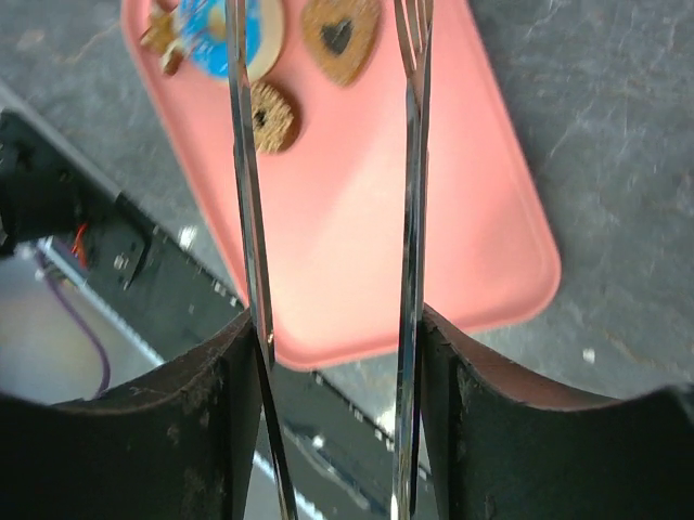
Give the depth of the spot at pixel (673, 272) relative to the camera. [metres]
0.223 metres
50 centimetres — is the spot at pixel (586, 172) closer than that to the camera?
yes
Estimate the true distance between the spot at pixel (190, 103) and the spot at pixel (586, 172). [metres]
0.270 metres
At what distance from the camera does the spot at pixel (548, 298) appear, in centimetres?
24.0 centimetres
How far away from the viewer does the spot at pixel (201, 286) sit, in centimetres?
36.3 centimetres
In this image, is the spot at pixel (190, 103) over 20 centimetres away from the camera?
yes
